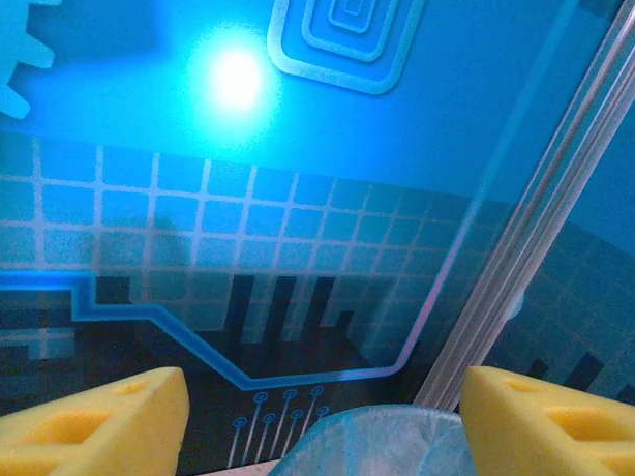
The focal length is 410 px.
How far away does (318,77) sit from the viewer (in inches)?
12.23

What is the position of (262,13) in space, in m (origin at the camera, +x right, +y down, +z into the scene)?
(-0.038, -0.154, 0.276)

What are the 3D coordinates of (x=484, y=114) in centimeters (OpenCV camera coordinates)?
(15.8, -11.7, 38.1)

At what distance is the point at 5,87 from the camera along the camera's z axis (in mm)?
247

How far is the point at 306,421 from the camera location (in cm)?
52.5

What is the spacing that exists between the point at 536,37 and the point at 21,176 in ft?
1.408

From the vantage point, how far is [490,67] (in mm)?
358

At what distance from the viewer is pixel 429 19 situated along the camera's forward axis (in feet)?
1.041

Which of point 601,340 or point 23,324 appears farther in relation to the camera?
point 601,340

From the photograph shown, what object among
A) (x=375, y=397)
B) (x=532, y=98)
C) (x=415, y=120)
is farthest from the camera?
(x=375, y=397)

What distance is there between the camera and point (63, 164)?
278 millimetres

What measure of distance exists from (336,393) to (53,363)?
32.0 cm

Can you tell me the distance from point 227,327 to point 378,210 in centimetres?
18.8

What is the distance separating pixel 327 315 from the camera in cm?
44.2

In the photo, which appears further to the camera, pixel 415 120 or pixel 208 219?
pixel 415 120

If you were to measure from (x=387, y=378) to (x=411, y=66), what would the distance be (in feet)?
1.282

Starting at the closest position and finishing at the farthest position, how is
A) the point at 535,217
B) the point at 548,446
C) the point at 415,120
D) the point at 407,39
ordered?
the point at 548,446 < the point at 407,39 < the point at 415,120 < the point at 535,217

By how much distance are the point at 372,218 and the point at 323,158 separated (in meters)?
0.086

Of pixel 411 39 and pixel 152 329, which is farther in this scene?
pixel 152 329

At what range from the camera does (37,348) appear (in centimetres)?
33.7

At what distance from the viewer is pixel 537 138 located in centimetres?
41.9

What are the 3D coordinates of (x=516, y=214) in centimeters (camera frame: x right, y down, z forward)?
(22.7, -2.6, 45.9)

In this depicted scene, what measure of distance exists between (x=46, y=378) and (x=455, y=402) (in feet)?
1.613
